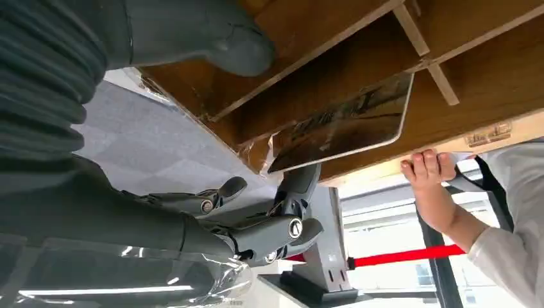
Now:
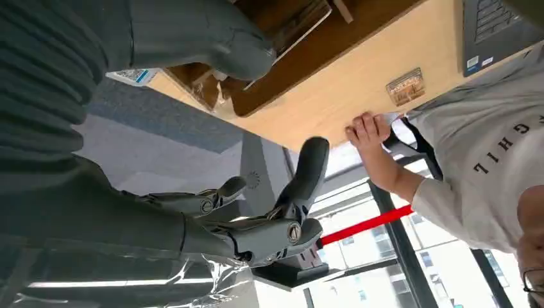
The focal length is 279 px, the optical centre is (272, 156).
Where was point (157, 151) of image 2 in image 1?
[204, 142]
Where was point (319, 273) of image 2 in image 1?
[347, 298]
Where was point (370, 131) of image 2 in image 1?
[431, 169]
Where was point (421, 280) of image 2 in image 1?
out of view
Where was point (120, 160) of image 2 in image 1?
[170, 145]
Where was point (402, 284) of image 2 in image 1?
out of view
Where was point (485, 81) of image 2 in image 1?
out of view
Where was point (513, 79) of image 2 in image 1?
out of view
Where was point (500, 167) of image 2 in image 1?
out of view
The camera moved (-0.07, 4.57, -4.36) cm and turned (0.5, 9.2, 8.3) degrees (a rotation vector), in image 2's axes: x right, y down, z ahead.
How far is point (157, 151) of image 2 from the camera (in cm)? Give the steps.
Same point in image 1: (204, 142)
Lens distortion: small
Corrected for the turn = (204, 142) rotated by (-0.5, -9.2, -8.3) degrees = (153, 158)
Disparity in y = 158 - 151 = 7 px, too small to triangulate
Depth by eye: about 190.9 cm
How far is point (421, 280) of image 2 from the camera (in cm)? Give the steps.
Same point in image 1: out of view, so can't triangulate
Depth by eye: about 280.9 cm
